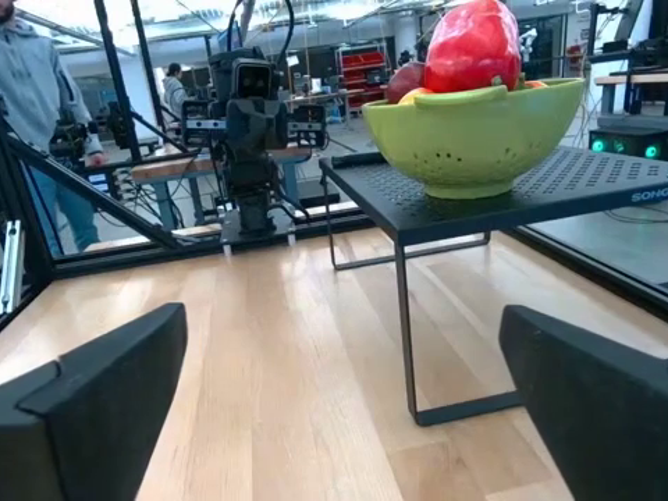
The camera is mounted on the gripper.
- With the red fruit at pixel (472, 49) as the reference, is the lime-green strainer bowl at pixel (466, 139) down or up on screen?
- down
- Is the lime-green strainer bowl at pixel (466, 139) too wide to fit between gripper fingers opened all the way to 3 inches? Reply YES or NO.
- YES
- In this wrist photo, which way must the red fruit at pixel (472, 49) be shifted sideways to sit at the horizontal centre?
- left
